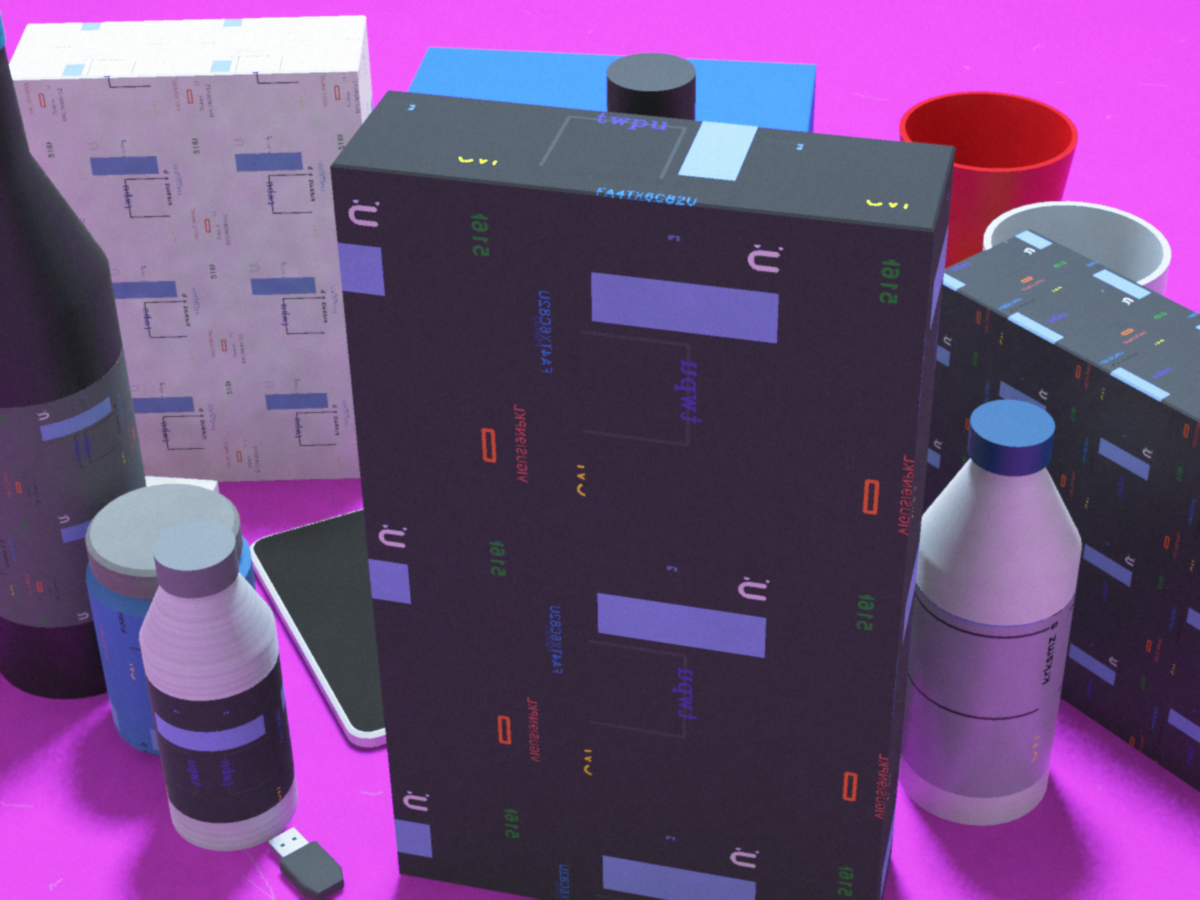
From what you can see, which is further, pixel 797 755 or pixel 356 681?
pixel 356 681

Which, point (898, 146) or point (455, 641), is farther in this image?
point (455, 641)

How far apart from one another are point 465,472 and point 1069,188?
67.2 cm

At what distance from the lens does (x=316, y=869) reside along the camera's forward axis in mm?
820

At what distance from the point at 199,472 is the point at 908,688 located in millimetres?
382

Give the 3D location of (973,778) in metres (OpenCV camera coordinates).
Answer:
(0.145, 0.127, 0.830)

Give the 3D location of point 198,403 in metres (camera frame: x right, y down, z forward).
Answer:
(-0.190, -0.022, 1.012)

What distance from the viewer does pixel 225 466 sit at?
1034mm

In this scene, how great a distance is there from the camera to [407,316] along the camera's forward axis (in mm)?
675

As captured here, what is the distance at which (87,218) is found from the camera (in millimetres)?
954

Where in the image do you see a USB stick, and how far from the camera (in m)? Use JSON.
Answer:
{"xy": [307, 865], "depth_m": 0.822}

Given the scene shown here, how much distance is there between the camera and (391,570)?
738 mm

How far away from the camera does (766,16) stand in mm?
1480

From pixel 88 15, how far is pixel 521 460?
3.021 ft

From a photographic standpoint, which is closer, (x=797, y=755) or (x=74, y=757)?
(x=797, y=755)

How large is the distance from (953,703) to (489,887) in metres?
0.190

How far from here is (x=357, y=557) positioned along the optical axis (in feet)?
3.204

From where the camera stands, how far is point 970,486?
0.778 meters
